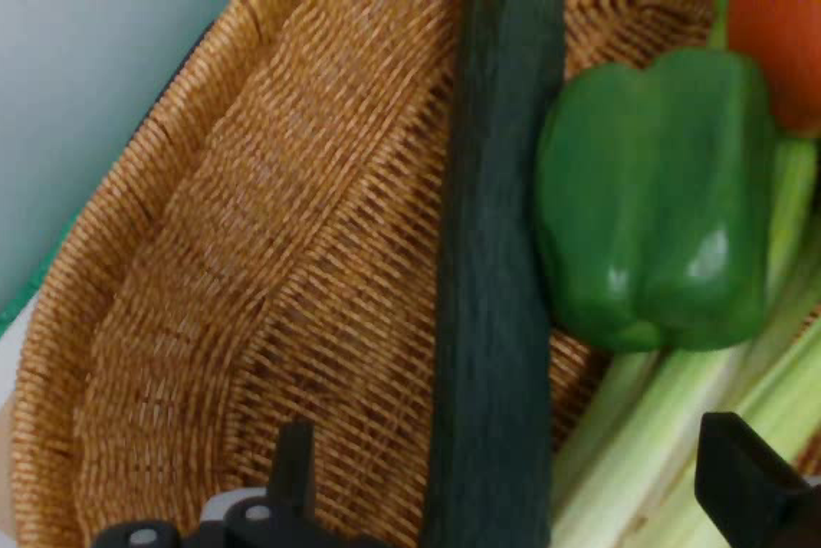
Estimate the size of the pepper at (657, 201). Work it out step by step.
True span ≈ 8.5 cm
Endpoints: (657, 61), (657, 348)
Span in pixels = 348 - 61 = 287 px
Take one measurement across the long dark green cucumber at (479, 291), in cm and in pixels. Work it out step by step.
True span ≈ 3.1 cm
Endpoints: (438, 290), (542, 293)
Span in pixels = √((542 - 438)² + (293 - 290)²) = 104 px
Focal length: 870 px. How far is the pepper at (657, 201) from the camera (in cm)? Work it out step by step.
Distance = focal length · true span / span in pixels = 870 · 8.5 / 287 = 25.8 cm
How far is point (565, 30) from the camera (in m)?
0.334
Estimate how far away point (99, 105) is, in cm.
52.5
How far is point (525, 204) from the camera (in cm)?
26.9
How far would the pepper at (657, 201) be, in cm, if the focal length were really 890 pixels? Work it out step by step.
Distance = focal length · true span / span in pixels = 890 · 8.5 / 287 = 26.4 cm
